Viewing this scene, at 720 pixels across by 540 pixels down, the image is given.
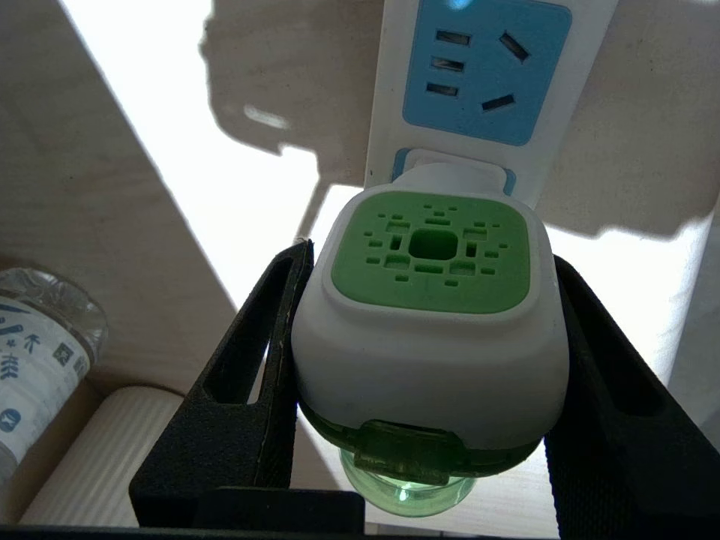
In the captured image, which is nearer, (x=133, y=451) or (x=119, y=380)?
(x=133, y=451)

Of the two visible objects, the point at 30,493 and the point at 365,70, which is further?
the point at 30,493

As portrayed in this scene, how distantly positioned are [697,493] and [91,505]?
292mm

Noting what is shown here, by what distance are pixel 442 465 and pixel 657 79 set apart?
124 mm

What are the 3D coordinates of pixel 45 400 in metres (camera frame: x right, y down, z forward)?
(-0.149, 0.062, 0.236)

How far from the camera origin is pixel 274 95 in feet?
0.544

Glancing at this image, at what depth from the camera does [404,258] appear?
86mm

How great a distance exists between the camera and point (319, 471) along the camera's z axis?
1.152 ft

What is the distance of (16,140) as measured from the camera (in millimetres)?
203

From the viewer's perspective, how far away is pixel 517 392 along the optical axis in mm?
74

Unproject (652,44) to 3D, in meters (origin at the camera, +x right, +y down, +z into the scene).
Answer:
(0.079, -0.061, 0.131)

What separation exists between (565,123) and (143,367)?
0.924 feet

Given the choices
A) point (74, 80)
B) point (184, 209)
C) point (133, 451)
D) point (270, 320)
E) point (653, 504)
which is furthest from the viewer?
point (133, 451)

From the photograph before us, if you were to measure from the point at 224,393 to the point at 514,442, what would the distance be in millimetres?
48

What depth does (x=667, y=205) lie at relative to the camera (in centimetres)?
16.1

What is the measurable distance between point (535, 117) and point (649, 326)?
130 millimetres

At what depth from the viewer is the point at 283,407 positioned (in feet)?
0.264

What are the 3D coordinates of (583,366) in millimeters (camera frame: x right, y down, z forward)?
(36, 16, 79)

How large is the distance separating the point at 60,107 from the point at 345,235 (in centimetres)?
15.5

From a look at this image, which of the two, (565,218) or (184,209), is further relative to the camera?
(184,209)

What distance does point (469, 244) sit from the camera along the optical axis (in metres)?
0.088

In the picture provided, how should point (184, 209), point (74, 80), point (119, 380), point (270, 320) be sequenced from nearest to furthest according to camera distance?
point (270, 320)
point (74, 80)
point (184, 209)
point (119, 380)

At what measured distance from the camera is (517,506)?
32.3 centimetres
